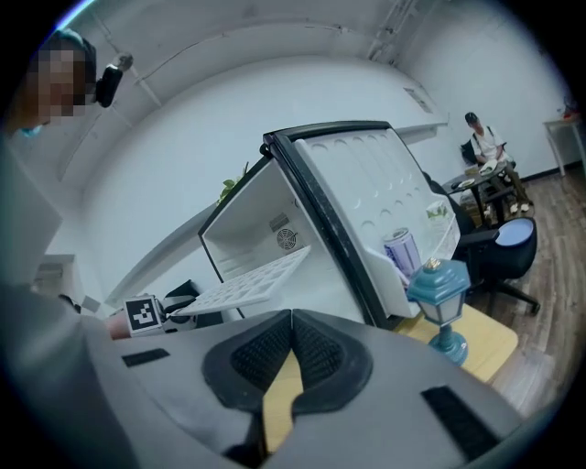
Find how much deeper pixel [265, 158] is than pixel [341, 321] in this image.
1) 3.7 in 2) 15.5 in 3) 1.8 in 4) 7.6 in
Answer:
4
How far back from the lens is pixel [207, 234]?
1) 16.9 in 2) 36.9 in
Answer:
1
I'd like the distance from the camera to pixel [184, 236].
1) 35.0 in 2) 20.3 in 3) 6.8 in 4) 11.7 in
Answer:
1
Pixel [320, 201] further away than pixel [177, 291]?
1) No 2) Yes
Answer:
1
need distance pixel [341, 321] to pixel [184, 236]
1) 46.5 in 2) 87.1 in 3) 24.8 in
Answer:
1
